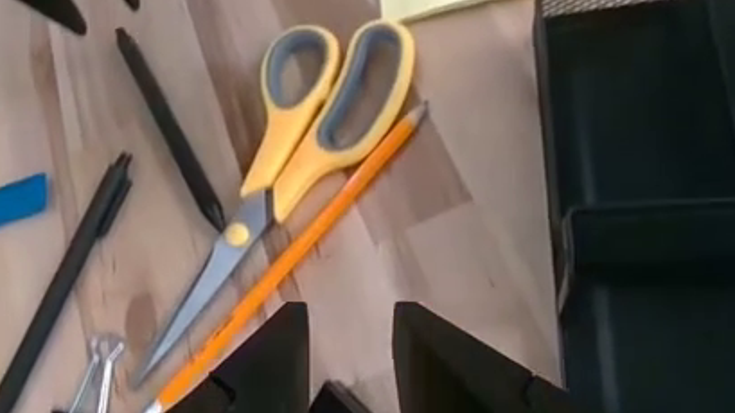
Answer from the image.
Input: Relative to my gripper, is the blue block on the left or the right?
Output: left
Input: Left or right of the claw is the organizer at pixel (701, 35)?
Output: right
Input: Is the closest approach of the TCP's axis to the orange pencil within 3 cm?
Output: no
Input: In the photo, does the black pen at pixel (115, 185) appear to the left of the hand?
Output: yes
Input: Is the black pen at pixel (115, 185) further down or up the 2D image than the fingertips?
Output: up
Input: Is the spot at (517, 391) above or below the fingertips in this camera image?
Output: below
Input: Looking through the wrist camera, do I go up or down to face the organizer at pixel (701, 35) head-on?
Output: up
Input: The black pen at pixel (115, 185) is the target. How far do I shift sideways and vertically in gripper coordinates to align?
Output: 10.2 cm to the left, 2.7 cm down
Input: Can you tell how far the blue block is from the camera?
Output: 30.3 cm
